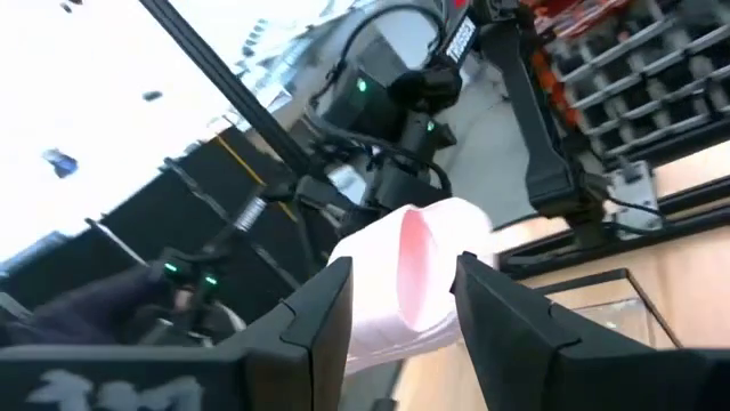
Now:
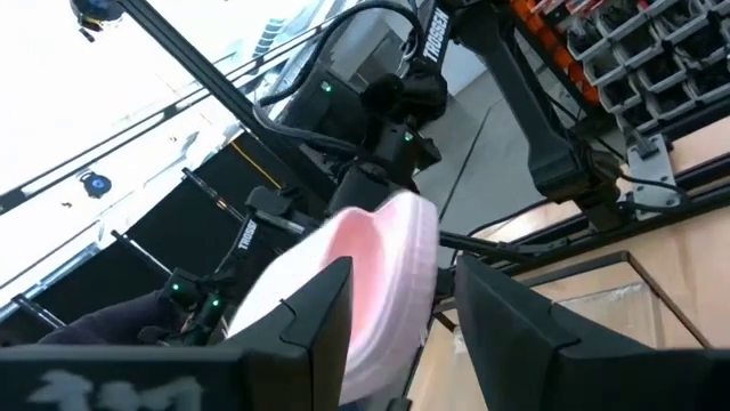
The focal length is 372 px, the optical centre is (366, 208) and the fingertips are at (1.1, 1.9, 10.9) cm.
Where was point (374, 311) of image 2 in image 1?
[425, 307]
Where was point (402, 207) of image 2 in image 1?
[451, 206]
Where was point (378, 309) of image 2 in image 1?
[430, 306]
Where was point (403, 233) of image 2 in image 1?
[455, 232]
